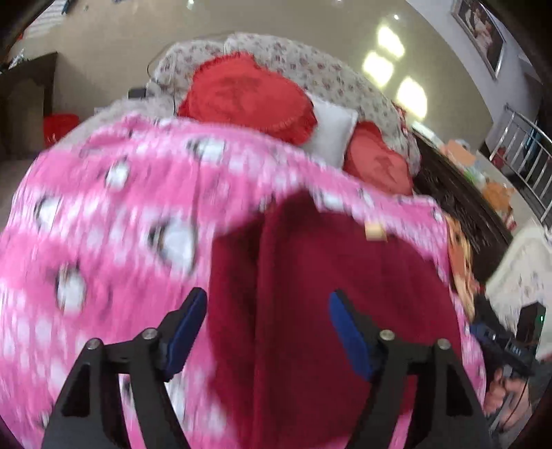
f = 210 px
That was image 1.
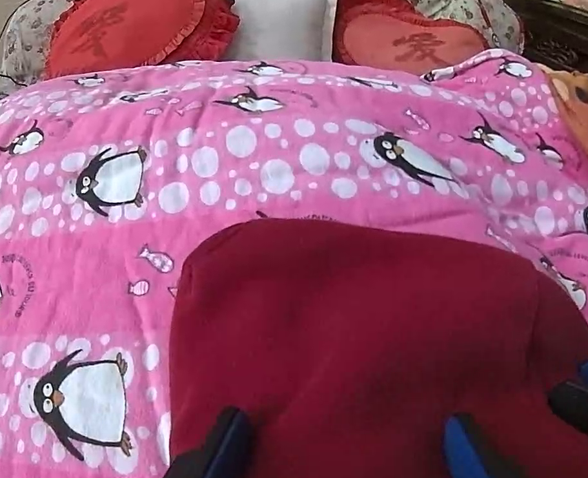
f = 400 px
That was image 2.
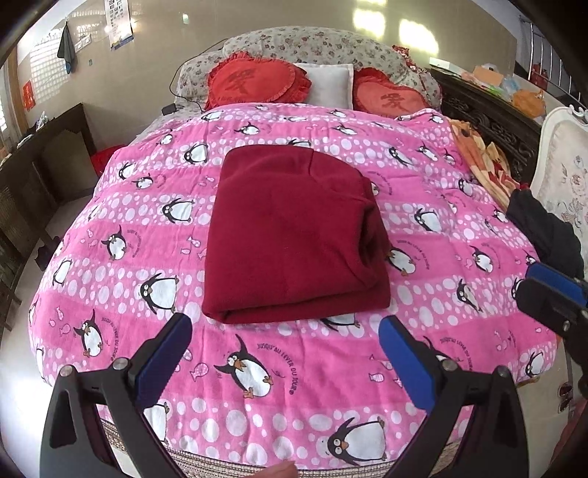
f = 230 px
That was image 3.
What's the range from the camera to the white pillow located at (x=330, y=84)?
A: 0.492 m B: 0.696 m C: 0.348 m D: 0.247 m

B

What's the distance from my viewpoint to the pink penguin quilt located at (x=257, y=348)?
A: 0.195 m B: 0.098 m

A

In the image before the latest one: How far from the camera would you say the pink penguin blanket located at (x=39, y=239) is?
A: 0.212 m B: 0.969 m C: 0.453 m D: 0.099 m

A

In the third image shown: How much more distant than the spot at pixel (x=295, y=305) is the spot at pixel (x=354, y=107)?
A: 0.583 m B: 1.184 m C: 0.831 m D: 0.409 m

A

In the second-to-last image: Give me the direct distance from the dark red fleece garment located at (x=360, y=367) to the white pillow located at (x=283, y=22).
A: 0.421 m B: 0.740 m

B

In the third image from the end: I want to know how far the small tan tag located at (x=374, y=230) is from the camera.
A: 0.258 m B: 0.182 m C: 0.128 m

A

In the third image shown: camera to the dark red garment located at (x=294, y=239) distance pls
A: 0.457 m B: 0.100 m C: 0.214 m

C

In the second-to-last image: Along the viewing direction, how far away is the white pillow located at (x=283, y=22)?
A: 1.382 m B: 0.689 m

B

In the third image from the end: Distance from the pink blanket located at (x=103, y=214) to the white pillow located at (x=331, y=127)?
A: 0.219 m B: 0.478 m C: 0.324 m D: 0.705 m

D

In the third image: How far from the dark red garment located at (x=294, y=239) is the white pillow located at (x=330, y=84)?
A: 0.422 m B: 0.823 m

B

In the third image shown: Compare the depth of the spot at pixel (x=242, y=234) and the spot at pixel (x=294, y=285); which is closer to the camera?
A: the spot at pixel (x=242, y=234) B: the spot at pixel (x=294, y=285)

B

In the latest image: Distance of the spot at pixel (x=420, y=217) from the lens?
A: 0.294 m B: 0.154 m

A

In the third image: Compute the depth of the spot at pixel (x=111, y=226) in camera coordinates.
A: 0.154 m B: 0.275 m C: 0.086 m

B

